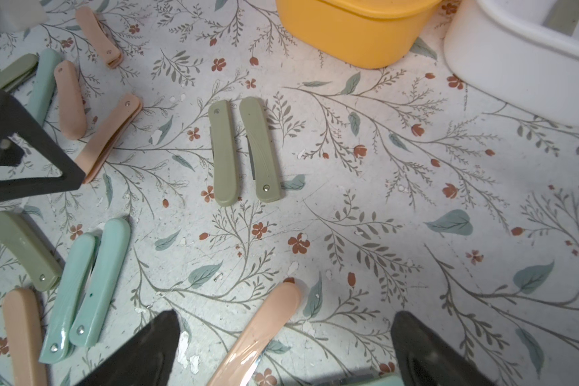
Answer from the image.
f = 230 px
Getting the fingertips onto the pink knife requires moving 2.3 cm left, 7.8 cm down and 4.4 cm forward.
